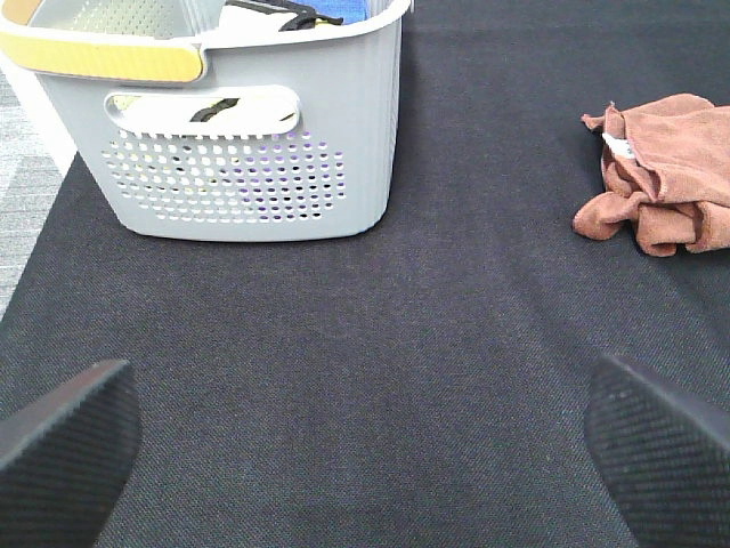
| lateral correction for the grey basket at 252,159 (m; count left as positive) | +0.07 |
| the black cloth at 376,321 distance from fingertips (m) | 0.28 |
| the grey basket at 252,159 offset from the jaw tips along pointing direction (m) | 0.27 |
